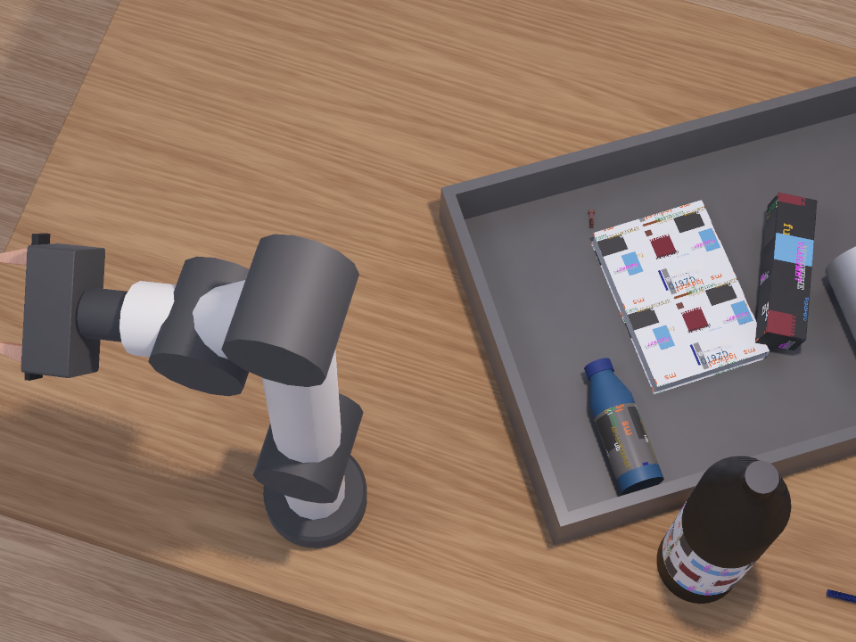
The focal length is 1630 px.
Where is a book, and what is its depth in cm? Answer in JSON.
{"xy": [678, 297], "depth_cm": 179.7}
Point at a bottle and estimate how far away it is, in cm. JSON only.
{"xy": [621, 430], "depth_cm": 171.4}
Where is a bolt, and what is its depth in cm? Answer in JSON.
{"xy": [841, 596], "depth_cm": 169.4}
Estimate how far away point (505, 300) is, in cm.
181.8
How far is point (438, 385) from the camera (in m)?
1.78
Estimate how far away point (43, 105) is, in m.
2.68
